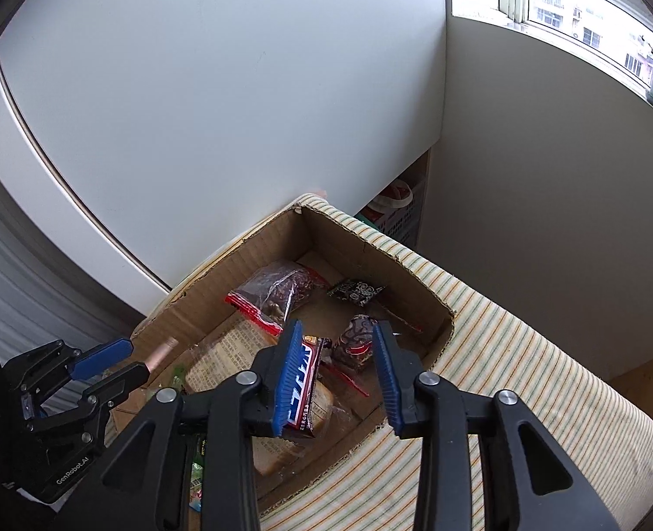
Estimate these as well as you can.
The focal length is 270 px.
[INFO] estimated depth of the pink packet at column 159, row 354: 22 cm
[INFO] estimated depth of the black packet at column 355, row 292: 23 cm
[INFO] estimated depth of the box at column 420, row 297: 18 cm
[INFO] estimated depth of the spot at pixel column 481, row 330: 21 cm
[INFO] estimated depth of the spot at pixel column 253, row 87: 21 cm
